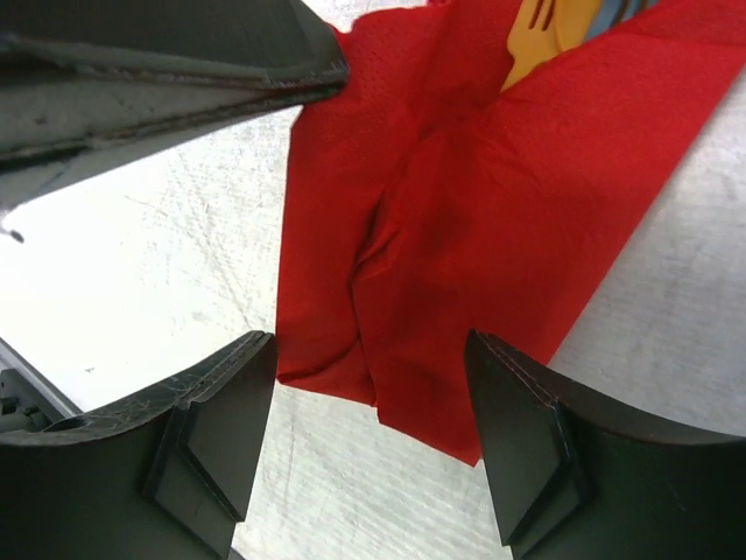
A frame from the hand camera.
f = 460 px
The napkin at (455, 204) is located 0.052 metres from the end effector's fingertips.
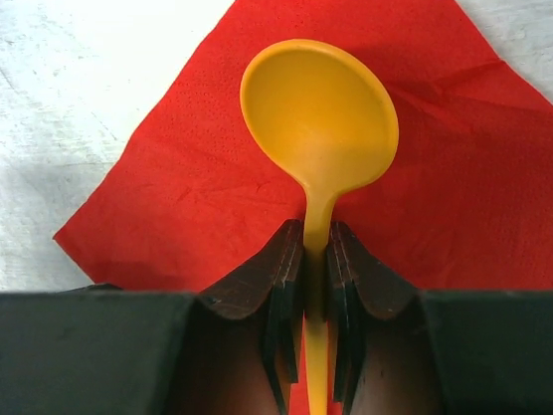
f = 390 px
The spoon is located 0.054 metres from the end effector's fingertips.
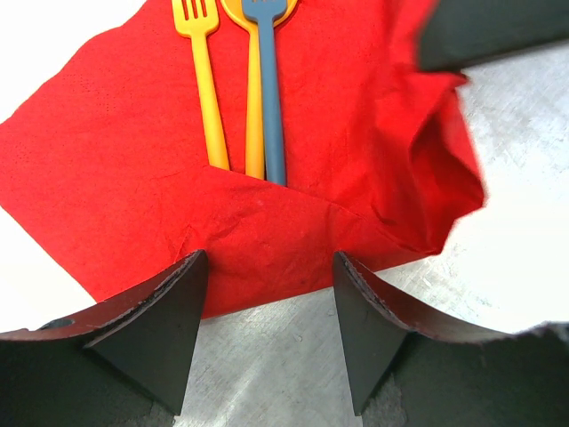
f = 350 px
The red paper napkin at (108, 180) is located 0.085 metres from the end effector's fingertips.
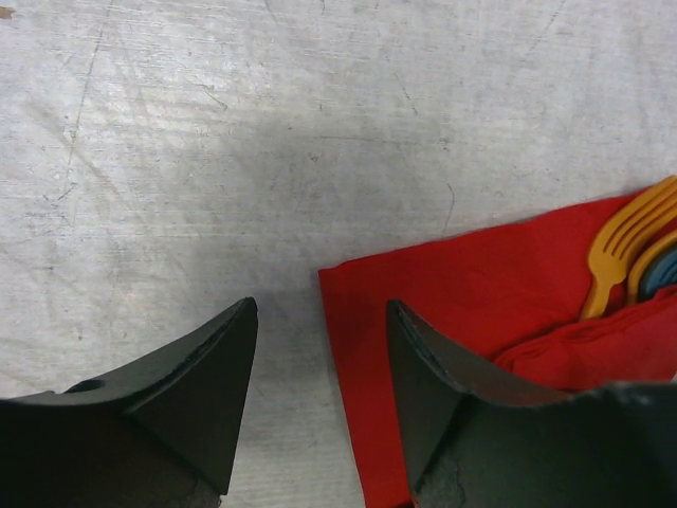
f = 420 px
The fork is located 0.127 metres from the end effector's fingertips.
